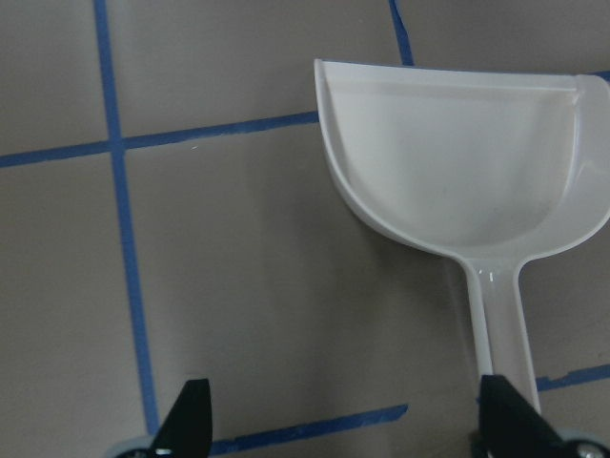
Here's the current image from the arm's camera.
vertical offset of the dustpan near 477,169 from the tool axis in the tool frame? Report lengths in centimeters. The gripper should go 8.4 cm up.
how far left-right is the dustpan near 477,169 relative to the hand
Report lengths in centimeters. It comes to 12.5 cm to the right.
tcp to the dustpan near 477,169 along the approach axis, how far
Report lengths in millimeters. Approx. 212 mm.
